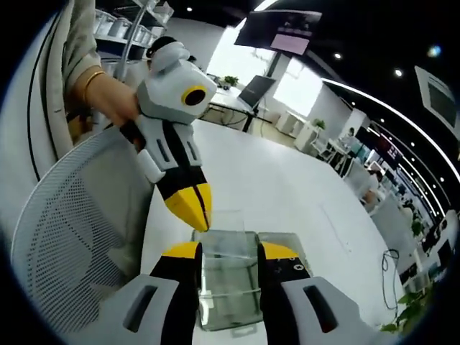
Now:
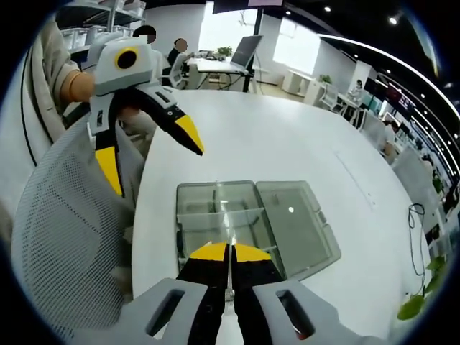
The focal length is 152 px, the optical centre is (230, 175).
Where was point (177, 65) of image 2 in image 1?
hidden
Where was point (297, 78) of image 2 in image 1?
[293, 119]
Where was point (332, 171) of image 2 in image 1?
[316, 222]
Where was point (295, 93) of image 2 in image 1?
[287, 133]
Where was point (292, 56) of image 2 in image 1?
[292, 97]
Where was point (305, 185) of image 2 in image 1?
[294, 237]
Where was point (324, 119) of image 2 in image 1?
[315, 170]
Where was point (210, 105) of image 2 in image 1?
[215, 142]
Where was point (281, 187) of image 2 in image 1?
[276, 238]
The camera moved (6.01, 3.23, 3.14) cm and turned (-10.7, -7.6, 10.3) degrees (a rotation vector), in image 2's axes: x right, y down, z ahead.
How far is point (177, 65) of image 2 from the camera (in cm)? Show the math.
In image 1: hidden, so can't triangulate
Depth by eye ≈ 180.7 cm
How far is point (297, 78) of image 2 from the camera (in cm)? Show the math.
In image 1: (293, 119)
Lens distortion: too large to triangulate
Depth by eye ≈ 341.7 cm
